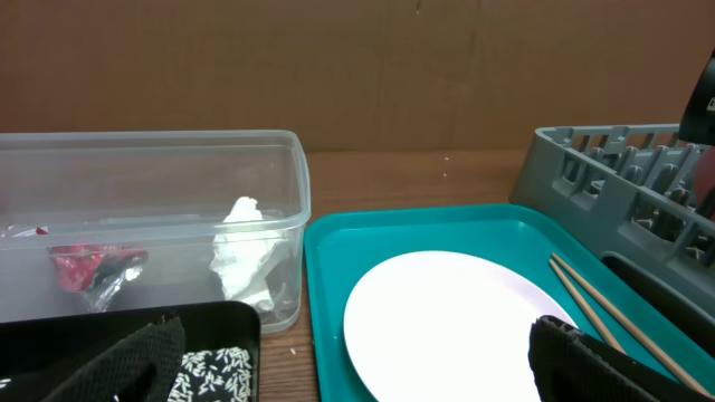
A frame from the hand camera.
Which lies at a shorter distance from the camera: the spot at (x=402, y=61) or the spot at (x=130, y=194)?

Looks like the spot at (x=130, y=194).

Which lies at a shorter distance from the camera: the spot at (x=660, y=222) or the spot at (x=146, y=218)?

Looks like the spot at (x=660, y=222).

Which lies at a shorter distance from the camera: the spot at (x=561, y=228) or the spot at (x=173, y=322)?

Looks like the spot at (x=173, y=322).

